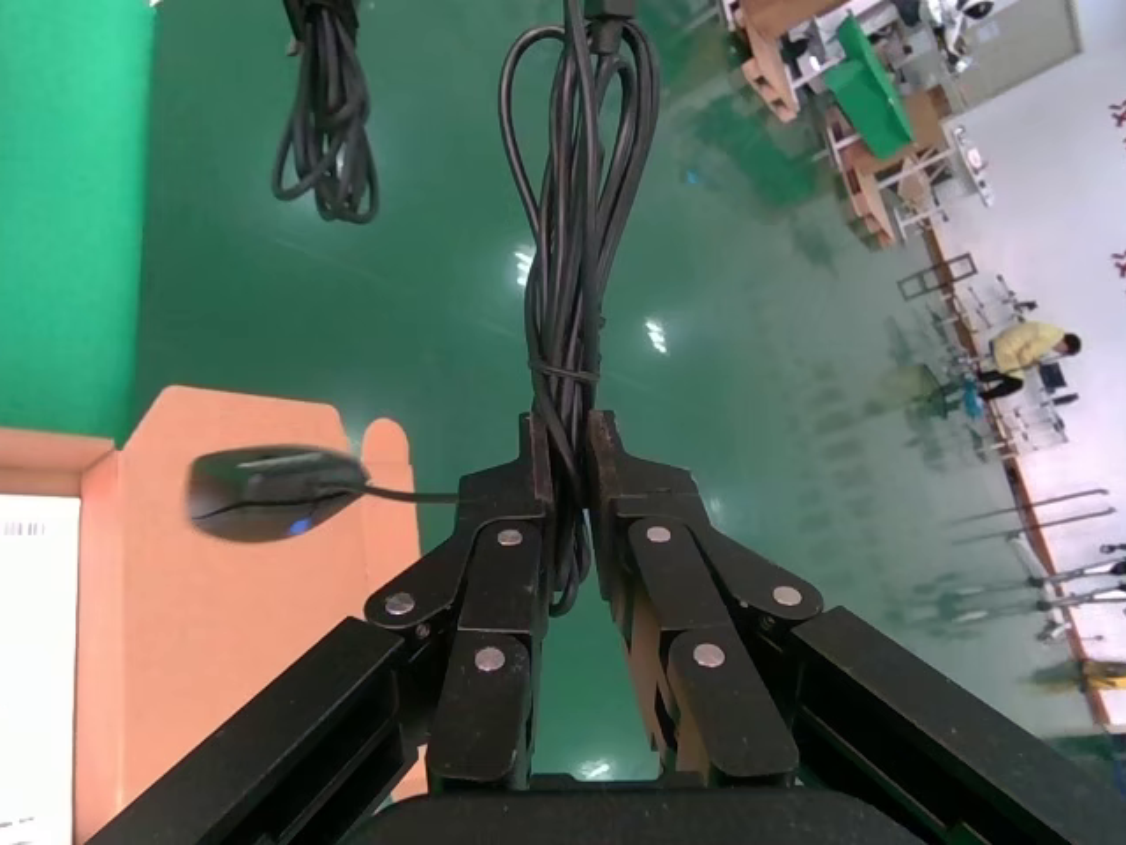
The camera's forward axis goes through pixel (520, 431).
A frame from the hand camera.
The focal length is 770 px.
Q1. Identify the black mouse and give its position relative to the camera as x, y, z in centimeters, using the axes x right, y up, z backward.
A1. [-17.0, -4.1, -51.9]

